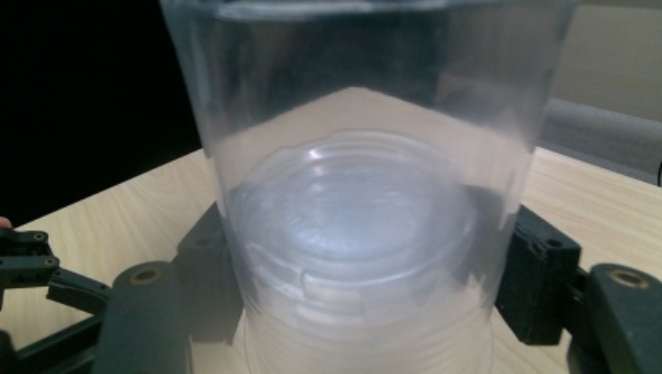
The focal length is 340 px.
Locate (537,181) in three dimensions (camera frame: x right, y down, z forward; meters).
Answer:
(0.212, -0.005, 0.345)

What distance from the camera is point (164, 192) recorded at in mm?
399

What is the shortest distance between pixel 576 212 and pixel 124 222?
0.448m

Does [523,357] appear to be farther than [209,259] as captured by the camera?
Yes

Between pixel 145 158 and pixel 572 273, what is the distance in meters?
0.970

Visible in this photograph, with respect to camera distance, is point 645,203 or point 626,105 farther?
point 626,105

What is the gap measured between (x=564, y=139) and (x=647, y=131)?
29.5 centimetres

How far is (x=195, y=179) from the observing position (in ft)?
1.350

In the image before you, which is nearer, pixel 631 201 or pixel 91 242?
pixel 631 201

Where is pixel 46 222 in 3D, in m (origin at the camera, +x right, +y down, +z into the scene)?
(-0.317, 0.040, 0.375)

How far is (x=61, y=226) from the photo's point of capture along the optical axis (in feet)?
1.199

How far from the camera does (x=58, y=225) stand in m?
0.369

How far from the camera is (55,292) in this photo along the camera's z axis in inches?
8.12

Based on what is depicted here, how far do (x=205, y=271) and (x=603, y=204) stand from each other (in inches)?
14.40

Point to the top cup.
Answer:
(352, 156)

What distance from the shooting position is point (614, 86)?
1.291 meters

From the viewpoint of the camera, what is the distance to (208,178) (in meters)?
0.411

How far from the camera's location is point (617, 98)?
130.5 centimetres
